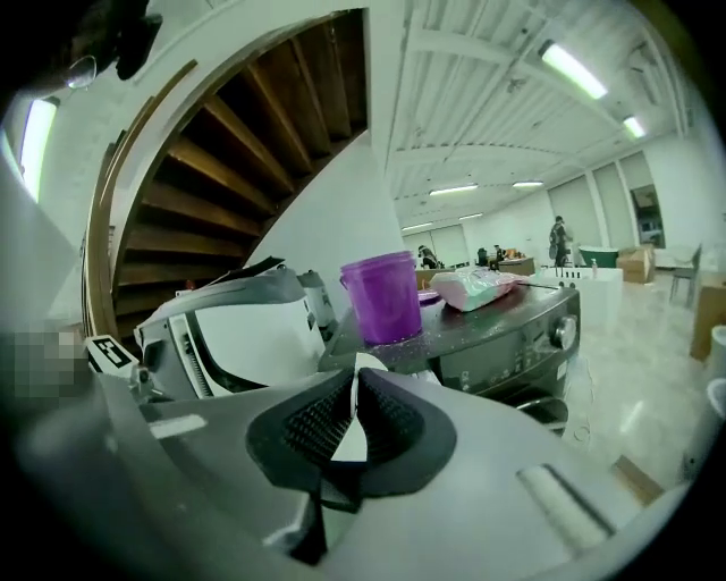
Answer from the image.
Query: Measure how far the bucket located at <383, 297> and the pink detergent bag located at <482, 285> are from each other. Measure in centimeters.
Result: About 23.3 centimeters
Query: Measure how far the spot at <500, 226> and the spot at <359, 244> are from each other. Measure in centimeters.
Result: About 406.6 centimeters
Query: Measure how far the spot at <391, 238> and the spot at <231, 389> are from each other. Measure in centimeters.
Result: About 163.7 centimeters
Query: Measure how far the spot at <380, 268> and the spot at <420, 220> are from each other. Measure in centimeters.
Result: About 386.1 centimeters
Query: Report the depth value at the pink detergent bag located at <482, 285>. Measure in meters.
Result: About 0.337 meters
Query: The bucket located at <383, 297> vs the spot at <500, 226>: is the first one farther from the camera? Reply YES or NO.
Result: NO
